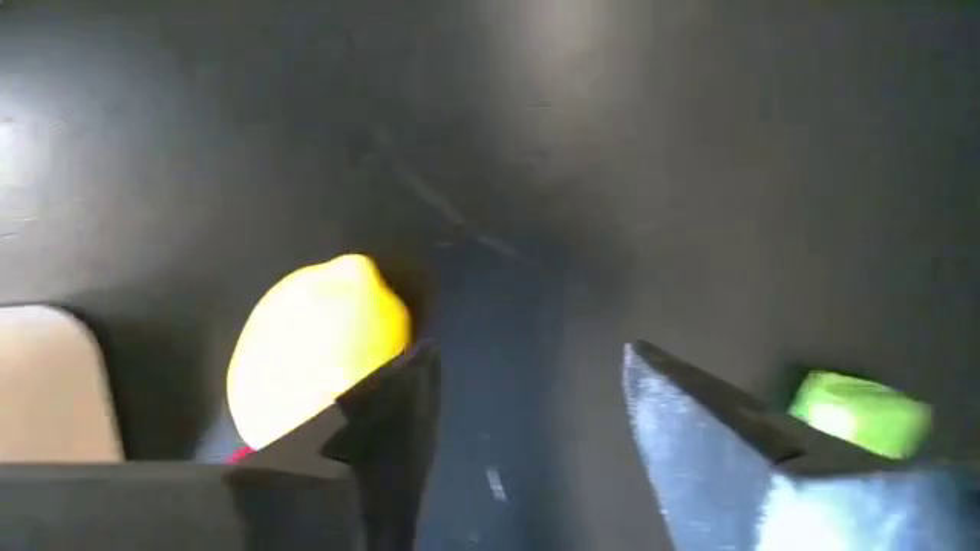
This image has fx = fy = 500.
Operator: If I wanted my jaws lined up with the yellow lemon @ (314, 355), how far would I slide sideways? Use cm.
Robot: left by 6.4
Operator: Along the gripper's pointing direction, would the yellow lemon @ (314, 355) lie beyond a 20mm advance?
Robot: yes
